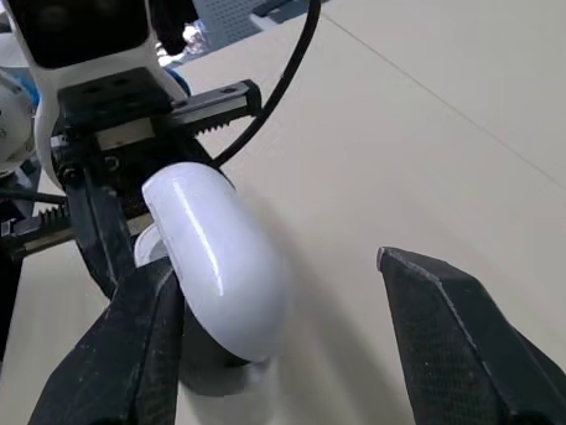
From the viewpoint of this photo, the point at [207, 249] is 83 millimetres away.
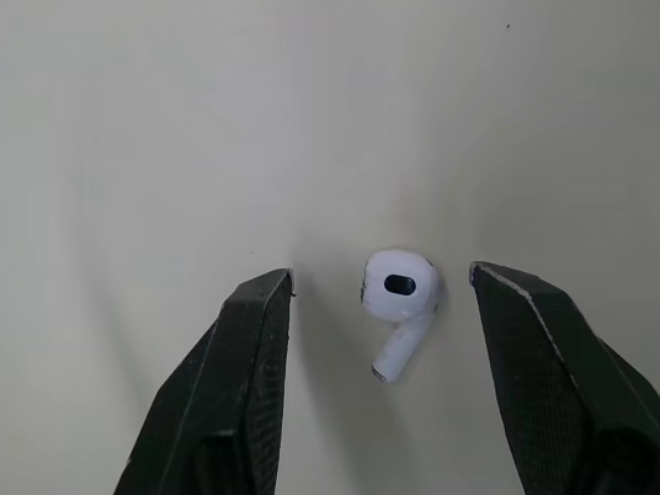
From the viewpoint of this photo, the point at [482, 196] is 100 millimetres away.
